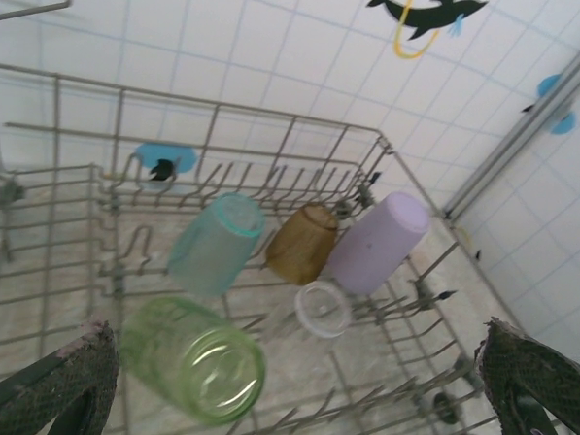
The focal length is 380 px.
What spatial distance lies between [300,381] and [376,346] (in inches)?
5.01

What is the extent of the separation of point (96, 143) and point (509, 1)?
616mm

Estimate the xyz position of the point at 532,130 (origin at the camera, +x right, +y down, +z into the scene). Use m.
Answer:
(0.459, -0.164, 0.705)

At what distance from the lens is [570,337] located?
64.5cm

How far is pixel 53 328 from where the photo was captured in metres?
0.373

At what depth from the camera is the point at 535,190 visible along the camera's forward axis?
71.8 centimetres

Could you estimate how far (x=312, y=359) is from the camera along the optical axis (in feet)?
1.497

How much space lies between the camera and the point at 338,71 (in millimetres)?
543

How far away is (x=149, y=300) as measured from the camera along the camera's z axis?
42.9cm

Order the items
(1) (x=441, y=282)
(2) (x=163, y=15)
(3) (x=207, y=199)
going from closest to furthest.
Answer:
1. (2) (x=163, y=15)
2. (3) (x=207, y=199)
3. (1) (x=441, y=282)

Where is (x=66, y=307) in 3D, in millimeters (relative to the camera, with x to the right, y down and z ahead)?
(-229, 92, 391)

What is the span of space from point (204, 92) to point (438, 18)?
1.122ft

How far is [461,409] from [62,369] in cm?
50.8

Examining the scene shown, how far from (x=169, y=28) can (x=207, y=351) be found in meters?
0.376

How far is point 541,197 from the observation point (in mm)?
706

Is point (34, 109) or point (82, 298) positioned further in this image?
point (34, 109)

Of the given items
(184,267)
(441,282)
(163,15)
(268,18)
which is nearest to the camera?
(184,267)

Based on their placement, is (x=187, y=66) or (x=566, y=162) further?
(x=566, y=162)

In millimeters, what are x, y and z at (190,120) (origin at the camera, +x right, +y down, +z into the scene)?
(-140, -136, 538)

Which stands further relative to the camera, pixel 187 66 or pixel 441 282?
pixel 441 282

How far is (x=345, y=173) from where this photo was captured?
702 mm

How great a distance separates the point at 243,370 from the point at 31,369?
19.9cm

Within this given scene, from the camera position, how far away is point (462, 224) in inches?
33.79
